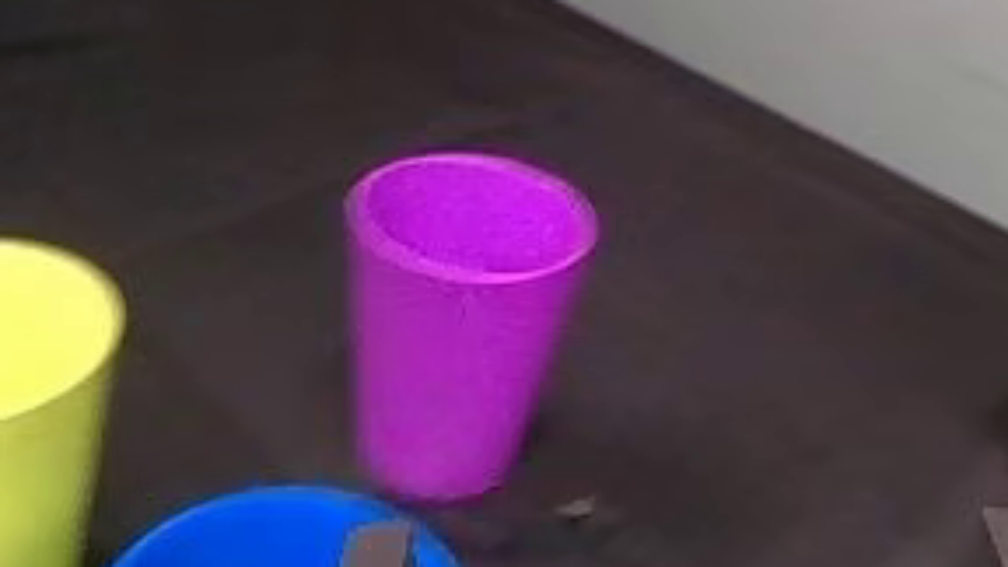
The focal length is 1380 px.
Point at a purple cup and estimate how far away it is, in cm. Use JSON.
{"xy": [435, 365], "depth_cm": 35.0}
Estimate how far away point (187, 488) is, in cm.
37.1
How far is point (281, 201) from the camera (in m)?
0.510
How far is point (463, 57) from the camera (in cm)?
64.9
